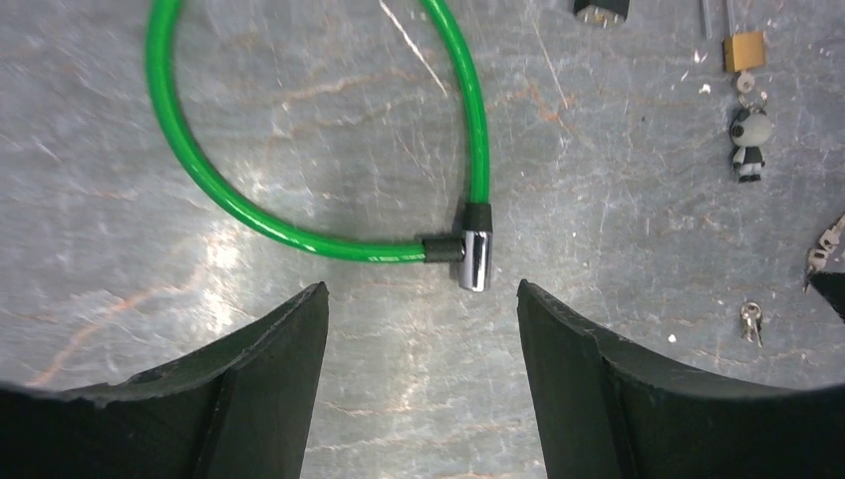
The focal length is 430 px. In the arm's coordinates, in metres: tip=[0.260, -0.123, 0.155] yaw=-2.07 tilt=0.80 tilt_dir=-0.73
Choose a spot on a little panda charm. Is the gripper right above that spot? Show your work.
Little panda charm: at (752, 127)
Going straight down, the gripper lands at: (377, 249)
Gap right in the picture ≈ 0.289 m
Gap up in the picture ≈ 0.087 m
Picture right, in the arm's axes = (cos(yaw), sin(yaw)) = (cos(-2.07), sin(-2.07)) = (-0.479, -0.878)
Picture up, in the arm's axes = (-sin(yaw), cos(yaw)) = (0.878, -0.479)
Move = gap right × picture right + gap up × picture up = 0.289 × (-0.479, -0.878) + 0.087 × (0.878, -0.479) = (-0.062, -0.295) m
Target = tip + move = (0.260, -0.123) + (-0.062, -0.295) = (0.198, -0.418) m
Distance to move = √((-0.062)² + (-0.295)²) = 0.301 m
Lined up (within 0.02 m)? 0.301 ≥ 0.02, so no
